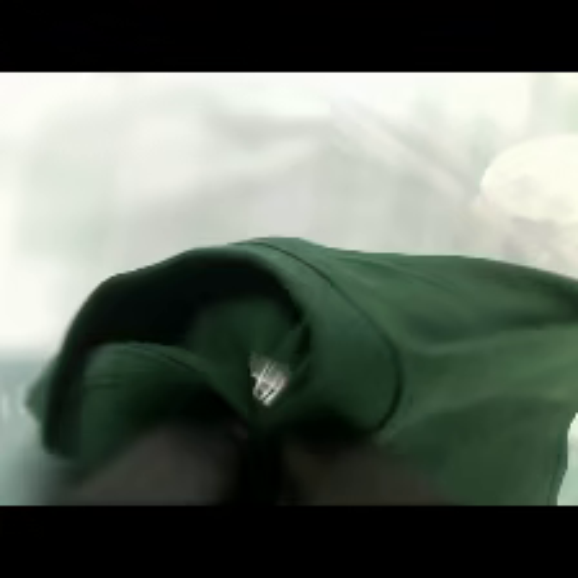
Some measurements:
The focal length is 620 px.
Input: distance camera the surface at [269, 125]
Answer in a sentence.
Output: Looking through the camera, the surface at [269, 125] is about 32.7 centimeters away.
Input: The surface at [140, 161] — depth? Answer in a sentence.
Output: The surface at [140, 161] sits 27.8 centimeters from the camera.
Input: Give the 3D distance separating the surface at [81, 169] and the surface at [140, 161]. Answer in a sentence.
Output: Going straight from the surface at [81, 169] to the surface at [140, 161] covers 2.9 centimeters.
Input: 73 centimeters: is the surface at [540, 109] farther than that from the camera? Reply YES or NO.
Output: NO
